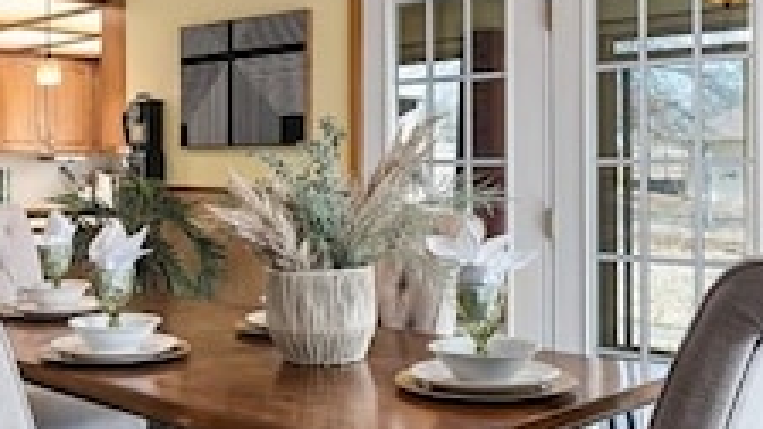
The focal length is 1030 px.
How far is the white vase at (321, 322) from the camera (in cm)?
186.5
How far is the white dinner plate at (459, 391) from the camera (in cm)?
165.1
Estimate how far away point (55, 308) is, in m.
2.533
